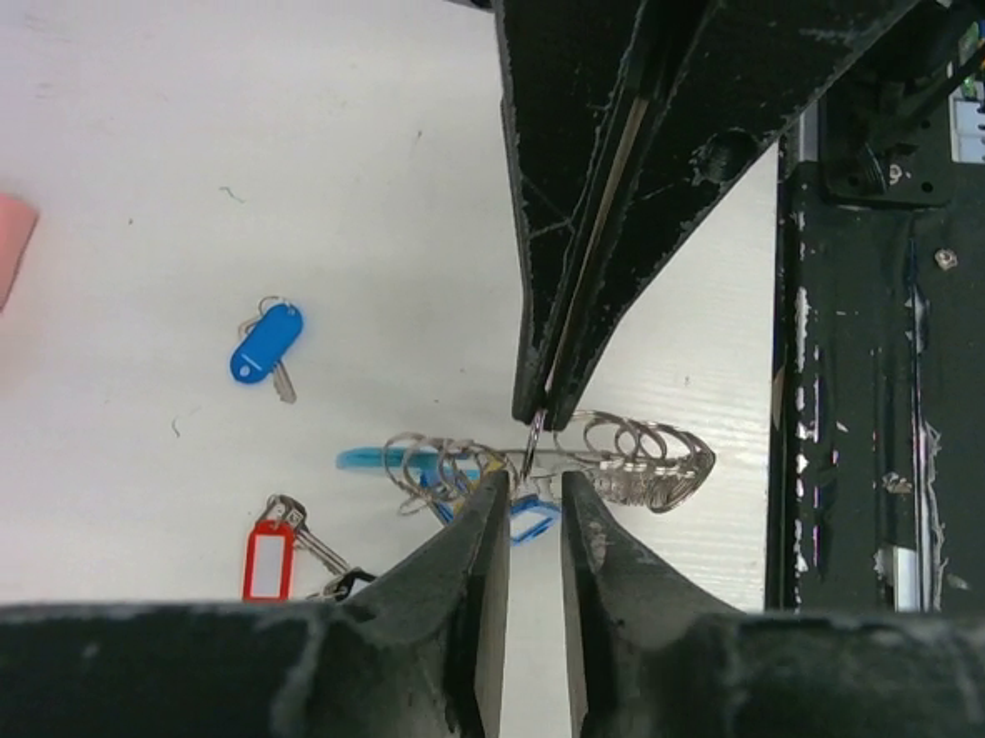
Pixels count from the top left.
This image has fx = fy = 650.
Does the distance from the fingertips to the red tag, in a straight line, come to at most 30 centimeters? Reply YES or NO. YES
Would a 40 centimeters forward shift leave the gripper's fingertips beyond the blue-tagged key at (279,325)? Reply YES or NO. YES
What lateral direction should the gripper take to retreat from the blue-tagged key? right
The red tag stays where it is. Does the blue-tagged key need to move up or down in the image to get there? down
